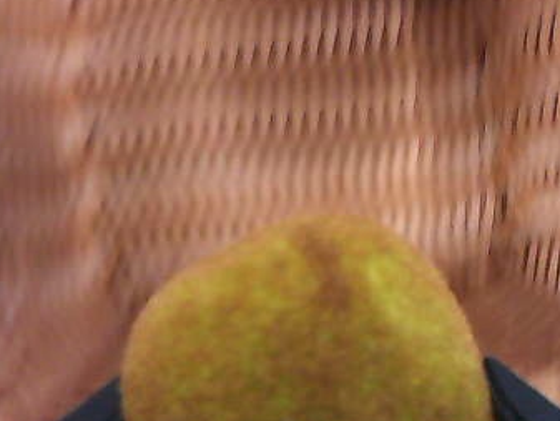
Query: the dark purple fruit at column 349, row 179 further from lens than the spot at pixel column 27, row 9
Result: can't see any dark purple fruit
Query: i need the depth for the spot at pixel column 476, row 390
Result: 9.7 centimetres
